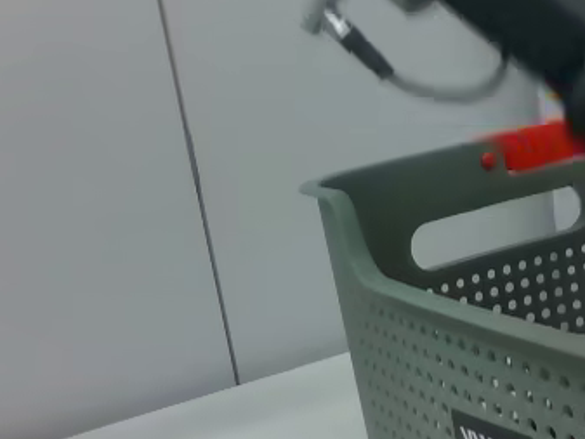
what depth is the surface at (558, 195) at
~38.5 inches
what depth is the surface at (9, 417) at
~33.4 inches
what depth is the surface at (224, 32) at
~33.9 inches
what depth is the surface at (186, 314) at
~34.9 inches
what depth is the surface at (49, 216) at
~32.9 inches
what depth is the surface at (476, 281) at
~23.2 inches
